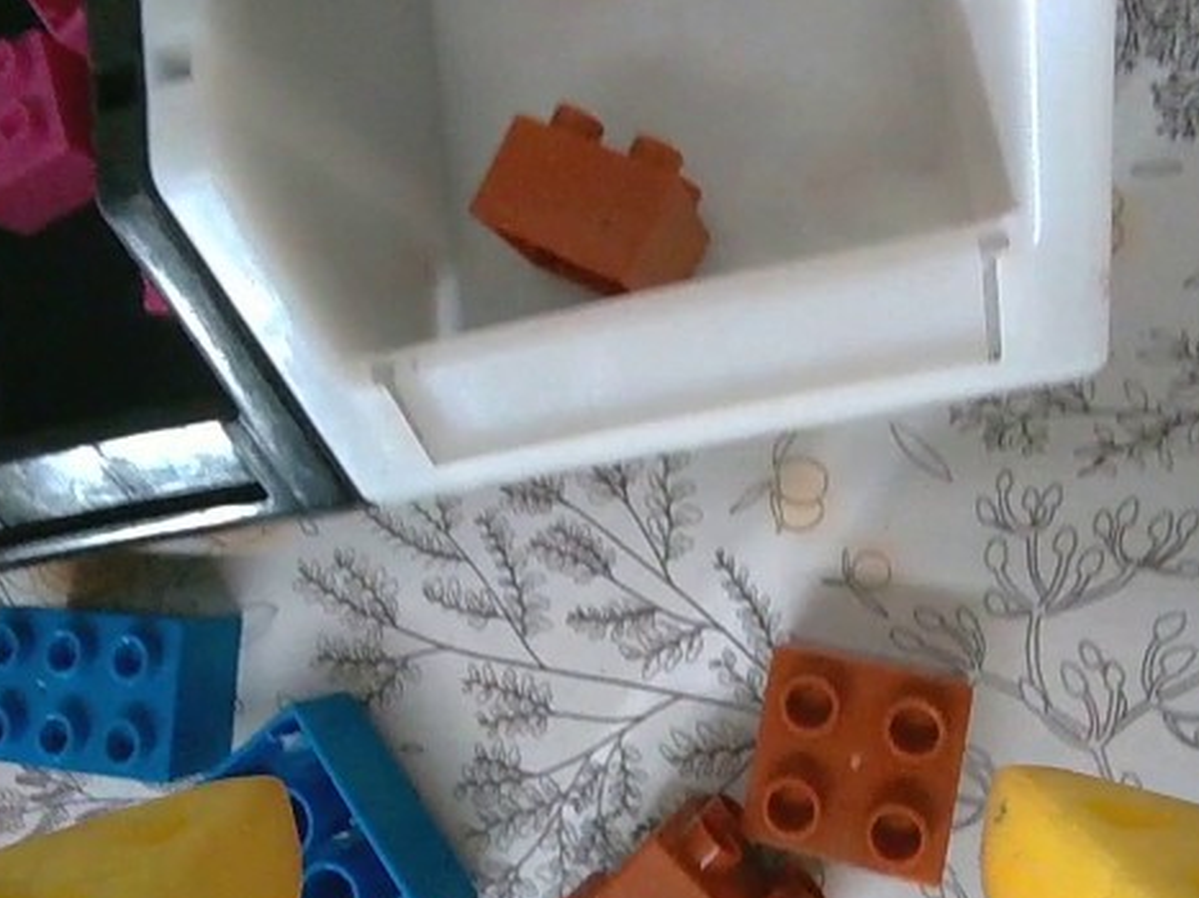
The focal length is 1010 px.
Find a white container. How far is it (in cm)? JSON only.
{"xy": [881, 96], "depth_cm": 18.6}
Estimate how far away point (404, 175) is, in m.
0.186
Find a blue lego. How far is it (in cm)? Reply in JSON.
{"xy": [88, 694], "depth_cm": 19.8}
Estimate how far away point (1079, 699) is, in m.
0.167
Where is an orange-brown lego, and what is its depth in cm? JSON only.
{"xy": [858, 763], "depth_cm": 15.6}
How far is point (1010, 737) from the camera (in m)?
0.169
